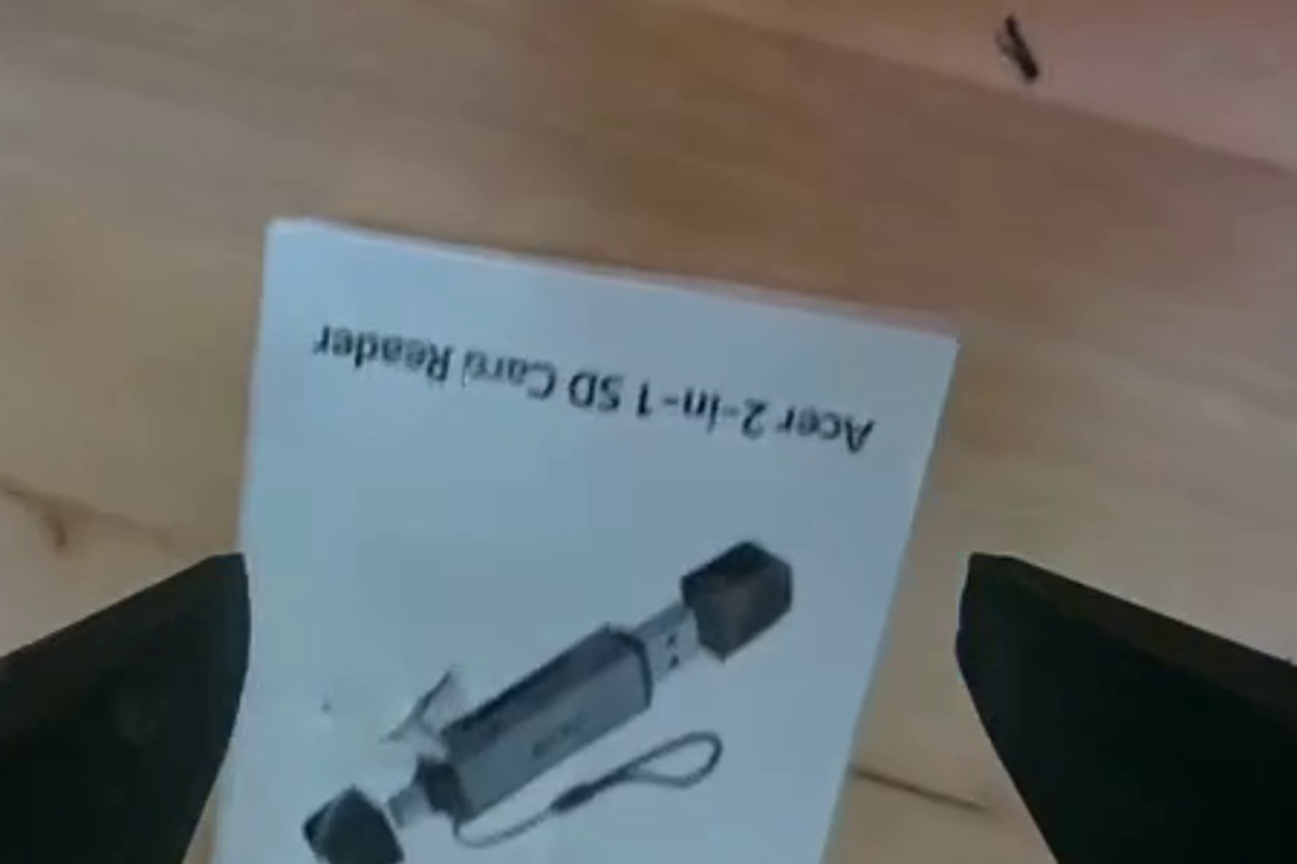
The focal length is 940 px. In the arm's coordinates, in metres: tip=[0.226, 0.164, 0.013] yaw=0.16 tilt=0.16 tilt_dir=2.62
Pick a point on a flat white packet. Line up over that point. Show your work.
Flat white packet: at (584, 608)
Where the gripper would land: (633, 537)
Offset right in the image ≈ -0.006 m
Offset up in the image ≈ -0.011 m
Image right, in the arm's axes = (cos(yaw), sin(yaw)) = (cos(0.16), sin(0.16)) = (0.987, 0.159)
Image up, in the arm's axes = (-sin(yaw), cos(yaw)) = (-0.159, 0.987)
Move = offset right × image right + offset up × image up = -0.006 × (0.987, 0.159) + (-0.011) × (-0.159, 0.987) = (-0.004, -0.012) m
New position = tip + move = (0.226, 0.164) + (-0.004, -0.012) = (0.222, 0.152) m
Distance to move = √((-0.004)² + (-0.012)²) = 0.013 m
Lined up to begin with (within 0.02 m)? 0.013 < 0.02, so yes
